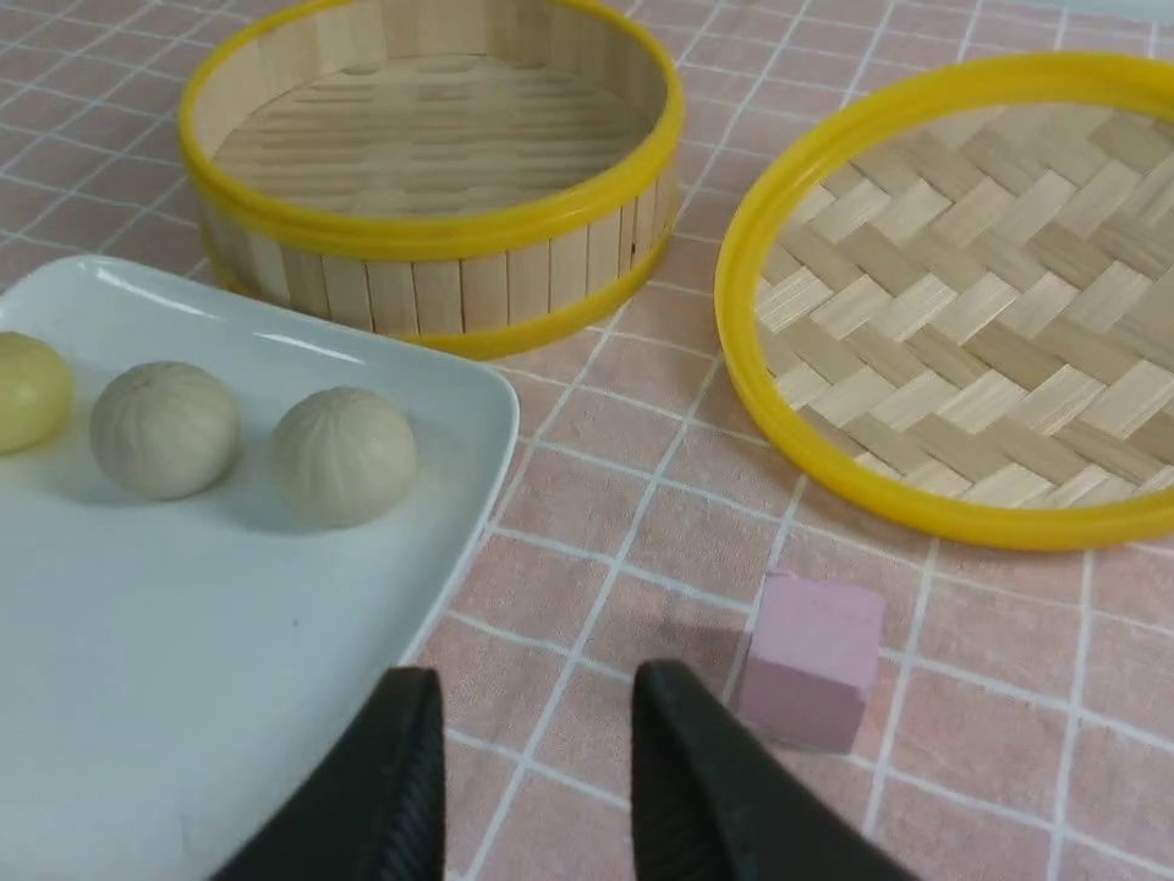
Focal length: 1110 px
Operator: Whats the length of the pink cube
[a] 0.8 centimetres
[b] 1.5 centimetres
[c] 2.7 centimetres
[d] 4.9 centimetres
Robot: d
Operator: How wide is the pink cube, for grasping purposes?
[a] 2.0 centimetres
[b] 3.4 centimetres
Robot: b
